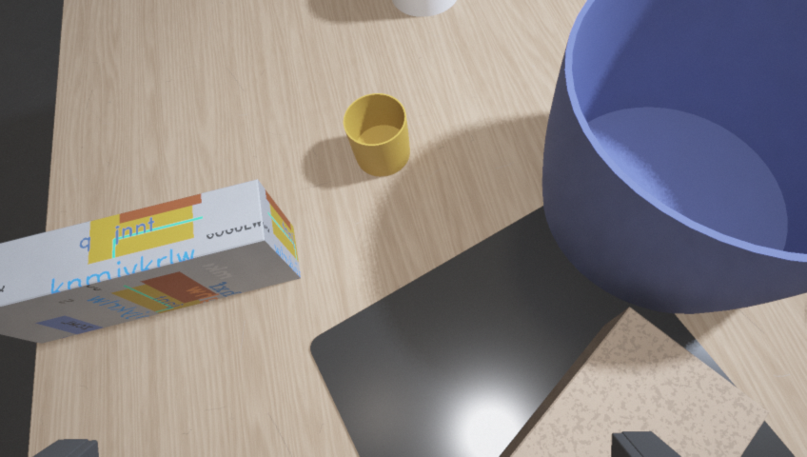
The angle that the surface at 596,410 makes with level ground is 0°.
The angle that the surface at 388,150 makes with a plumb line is 0°.
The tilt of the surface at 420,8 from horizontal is 88°.
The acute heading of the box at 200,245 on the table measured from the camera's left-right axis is 13°.
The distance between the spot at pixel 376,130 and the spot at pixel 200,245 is 173 mm.
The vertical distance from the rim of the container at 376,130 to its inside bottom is 39 mm.
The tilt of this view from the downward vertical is 24°.
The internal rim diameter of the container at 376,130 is 45 mm.
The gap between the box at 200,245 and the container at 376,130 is 72 mm.
